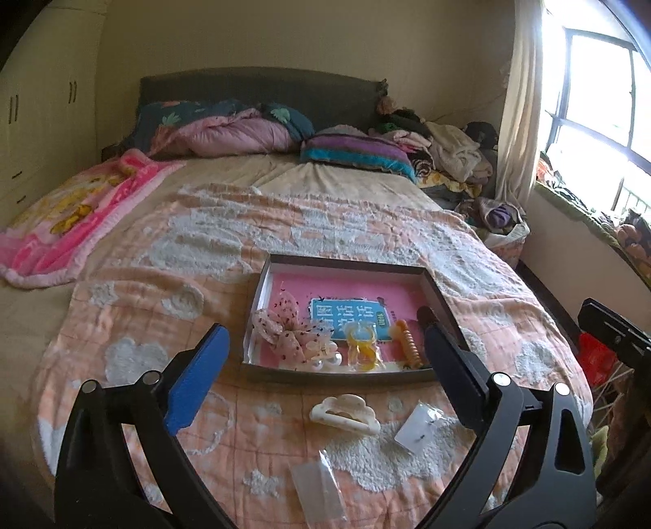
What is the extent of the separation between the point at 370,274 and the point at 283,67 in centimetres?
209.4

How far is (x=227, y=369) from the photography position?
27.1 cm

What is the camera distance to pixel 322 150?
1151 millimetres

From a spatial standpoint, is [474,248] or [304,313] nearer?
[304,313]

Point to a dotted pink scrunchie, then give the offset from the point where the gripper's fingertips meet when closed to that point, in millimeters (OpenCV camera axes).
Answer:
(284, 330), offset (-52, 57, 185)

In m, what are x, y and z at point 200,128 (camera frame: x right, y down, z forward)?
(-0.611, -0.643, 1.004)

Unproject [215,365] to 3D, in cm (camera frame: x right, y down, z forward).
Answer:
(-4.7, 4.5, 9.2)

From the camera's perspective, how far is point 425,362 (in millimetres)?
313

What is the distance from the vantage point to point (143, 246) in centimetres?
44.1

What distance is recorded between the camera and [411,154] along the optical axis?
5.041 feet

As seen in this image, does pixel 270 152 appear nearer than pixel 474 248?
No

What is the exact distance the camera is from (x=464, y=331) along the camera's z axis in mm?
372

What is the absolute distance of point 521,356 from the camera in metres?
0.328

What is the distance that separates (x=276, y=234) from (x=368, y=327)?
31.0cm

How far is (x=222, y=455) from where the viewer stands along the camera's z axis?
182mm

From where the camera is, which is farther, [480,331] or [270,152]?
[270,152]

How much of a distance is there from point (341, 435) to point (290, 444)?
0.185ft

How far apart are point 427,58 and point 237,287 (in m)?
2.502
